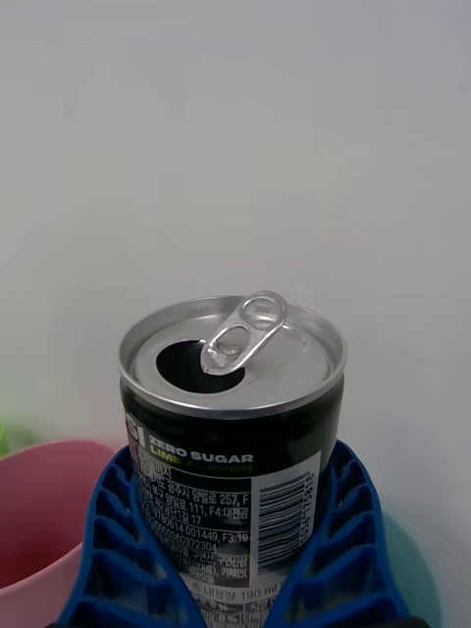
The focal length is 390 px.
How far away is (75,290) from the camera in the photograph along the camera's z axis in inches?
13.82

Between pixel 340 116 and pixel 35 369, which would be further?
pixel 35 369

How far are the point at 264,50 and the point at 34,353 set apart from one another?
0.35 m

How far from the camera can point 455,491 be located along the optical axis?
268 millimetres

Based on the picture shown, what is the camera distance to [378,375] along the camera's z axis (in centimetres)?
26.6

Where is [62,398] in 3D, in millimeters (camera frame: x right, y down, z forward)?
(-179, 87, 407)

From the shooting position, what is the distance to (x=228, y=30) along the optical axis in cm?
24.3

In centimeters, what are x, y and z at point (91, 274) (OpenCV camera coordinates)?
(-12.2, -3.8, 33.8)

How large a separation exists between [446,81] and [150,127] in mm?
191

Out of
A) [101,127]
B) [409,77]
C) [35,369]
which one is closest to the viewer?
[409,77]

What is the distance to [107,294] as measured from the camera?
33.8 cm

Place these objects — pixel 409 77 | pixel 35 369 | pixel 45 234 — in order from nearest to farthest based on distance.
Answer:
pixel 409 77
pixel 45 234
pixel 35 369

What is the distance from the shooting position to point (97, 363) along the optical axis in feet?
1.21

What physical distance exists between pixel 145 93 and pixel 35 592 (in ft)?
1.13

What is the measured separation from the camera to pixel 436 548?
287mm

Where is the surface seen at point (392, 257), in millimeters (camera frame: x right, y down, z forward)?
(100, -37, 240)

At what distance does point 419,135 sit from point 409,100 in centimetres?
2.0

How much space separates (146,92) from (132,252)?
118mm

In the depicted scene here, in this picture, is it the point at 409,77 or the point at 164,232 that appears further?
the point at 164,232

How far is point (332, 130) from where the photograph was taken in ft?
0.77

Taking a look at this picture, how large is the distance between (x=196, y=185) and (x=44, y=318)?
0.21 meters

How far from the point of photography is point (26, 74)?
1.016 ft
